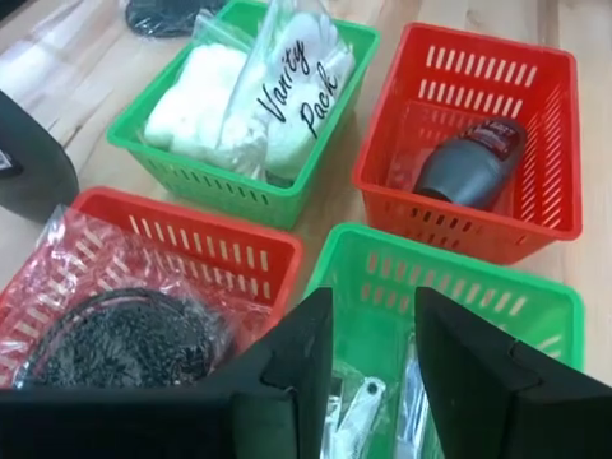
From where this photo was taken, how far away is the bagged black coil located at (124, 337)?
Around 18.4 centimeters.
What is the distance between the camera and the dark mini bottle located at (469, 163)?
The depth is 22.5 centimeters.
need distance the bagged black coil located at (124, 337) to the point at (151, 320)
I'd say 1.3 centimeters.
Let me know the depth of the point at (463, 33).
About 27.0 centimeters.
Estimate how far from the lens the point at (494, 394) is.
That's 6.1 centimeters.
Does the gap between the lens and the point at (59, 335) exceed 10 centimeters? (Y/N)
Y
